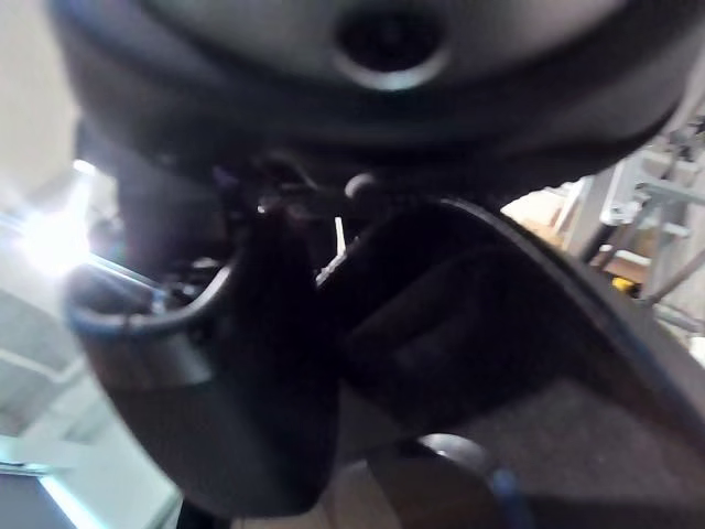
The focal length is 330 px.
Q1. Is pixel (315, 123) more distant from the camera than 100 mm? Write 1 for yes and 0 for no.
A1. 0

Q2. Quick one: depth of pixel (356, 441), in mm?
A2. 84 mm

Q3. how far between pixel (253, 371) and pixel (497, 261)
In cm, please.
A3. 5.4 cm

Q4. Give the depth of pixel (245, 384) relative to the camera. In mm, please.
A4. 61 mm

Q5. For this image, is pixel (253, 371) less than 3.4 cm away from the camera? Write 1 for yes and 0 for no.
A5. 0

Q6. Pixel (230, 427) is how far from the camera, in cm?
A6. 6.3 cm

